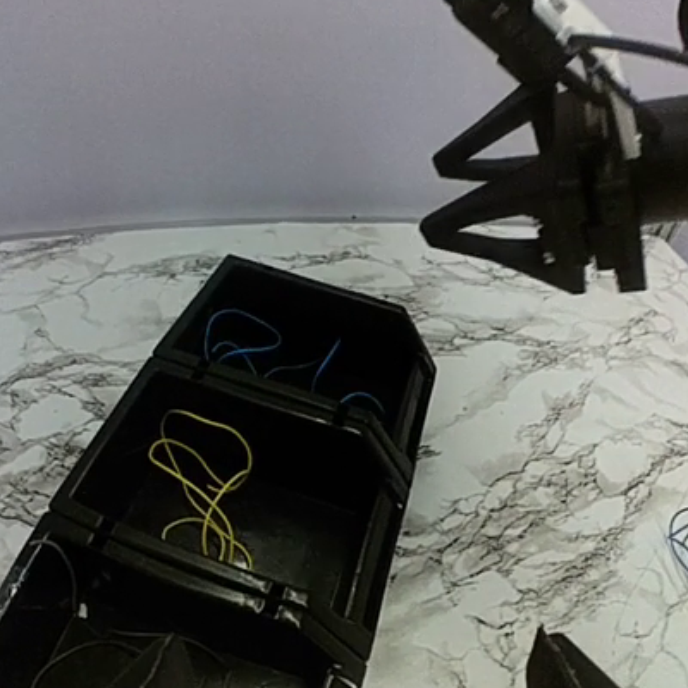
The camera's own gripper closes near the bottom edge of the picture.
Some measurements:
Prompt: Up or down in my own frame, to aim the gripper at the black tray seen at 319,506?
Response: down

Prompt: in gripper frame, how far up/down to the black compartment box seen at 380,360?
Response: 0.096 m down

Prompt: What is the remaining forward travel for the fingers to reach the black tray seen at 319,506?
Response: about 0.244 m

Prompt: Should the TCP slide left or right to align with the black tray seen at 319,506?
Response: left

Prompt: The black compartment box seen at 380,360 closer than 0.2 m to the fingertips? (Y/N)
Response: N

